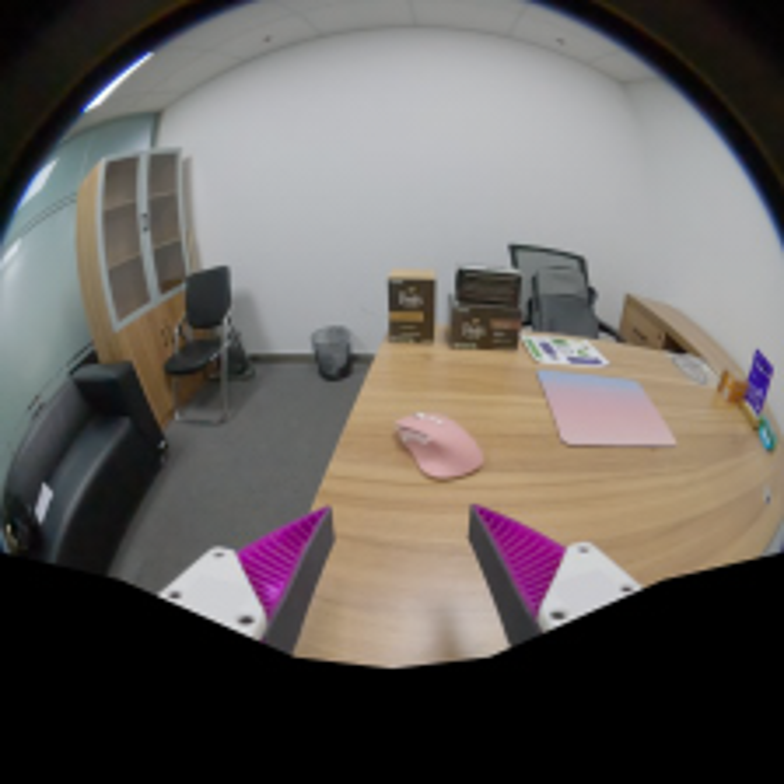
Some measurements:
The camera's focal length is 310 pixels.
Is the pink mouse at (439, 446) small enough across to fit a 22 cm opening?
Yep
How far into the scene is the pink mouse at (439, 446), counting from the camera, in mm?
379
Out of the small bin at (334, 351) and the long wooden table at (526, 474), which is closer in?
long wooden table
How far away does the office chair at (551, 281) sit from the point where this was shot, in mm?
1176
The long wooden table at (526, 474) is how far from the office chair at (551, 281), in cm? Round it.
116
